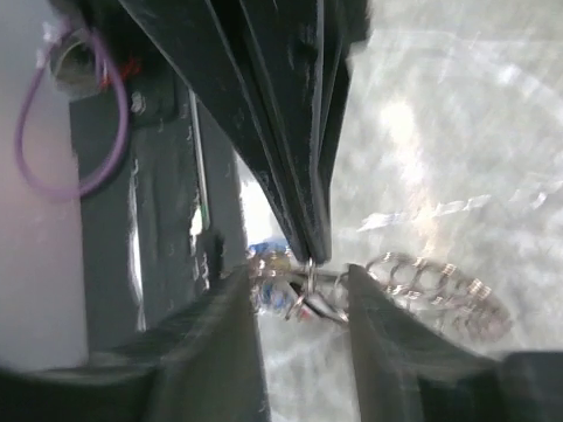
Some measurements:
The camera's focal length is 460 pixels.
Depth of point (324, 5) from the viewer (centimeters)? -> Roughly 11.2 centimeters
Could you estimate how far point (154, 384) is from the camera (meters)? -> Roughly 0.062 meters
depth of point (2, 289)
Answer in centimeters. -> Roughly 44.8 centimeters
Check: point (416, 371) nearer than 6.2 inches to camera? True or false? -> True
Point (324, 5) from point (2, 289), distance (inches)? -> Roughly 17.7 inches
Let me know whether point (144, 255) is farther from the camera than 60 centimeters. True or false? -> False
